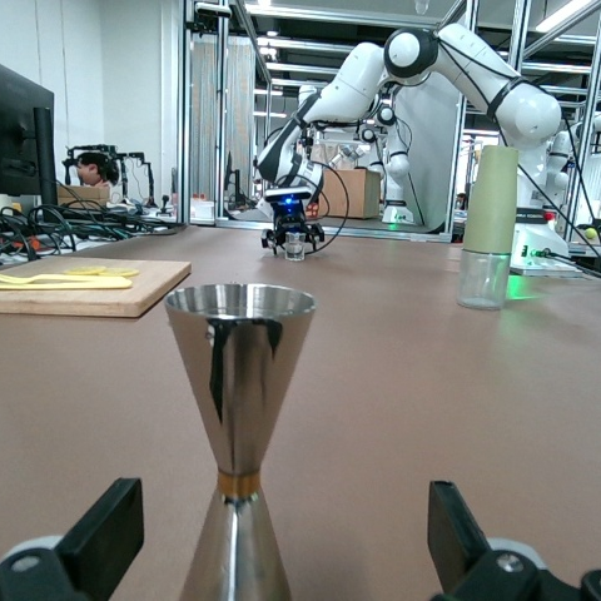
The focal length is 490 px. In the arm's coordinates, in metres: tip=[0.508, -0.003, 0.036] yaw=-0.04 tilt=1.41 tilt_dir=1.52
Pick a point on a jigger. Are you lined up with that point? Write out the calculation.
Jigger: at (238, 437)
Going straight down, the gripper lands at: (287, 489)
Error right in the picture ≈ -0.015 m
Error up in the picture ≈ -0.012 m, after correcting for the viewing angle (in raw pixels, the point is above the landing spot)
Picture right, in the arm's axes = (cos(yaw), sin(yaw)) = (cos(-0.04), sin(-0.04)) = (0.999, -0.040)
Picture up, in the arm's axes = (-sin(yaw), cos(yaw)) = (0.040, 0.999)
Move = error right · picture right + error up · picture up = -0.015 · (0.999, -0.040) + (-0.012) · (0.040, 0.999) = (-0.015, -0.011) m
New position = tip + move = (0.508, -0.003) + (-0.015, -0.011) = (0.493, -0.014) m
Length of the move = √((-0.015)² + (-0.011)²) = 0.019 m
Lined up (within 0.02 m)? 0.019 < 0.02, so yes
